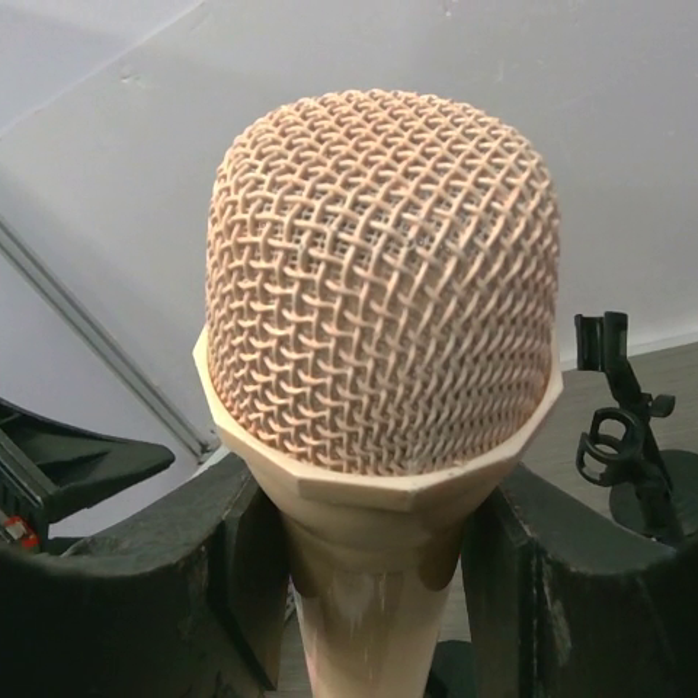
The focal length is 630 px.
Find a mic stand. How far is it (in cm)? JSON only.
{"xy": [643, 468], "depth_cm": 41.5}
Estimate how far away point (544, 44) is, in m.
0.620
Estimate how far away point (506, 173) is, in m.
0.073
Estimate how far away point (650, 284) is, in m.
0.763
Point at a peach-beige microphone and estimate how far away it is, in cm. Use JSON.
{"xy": [377, 355], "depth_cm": 7.0}
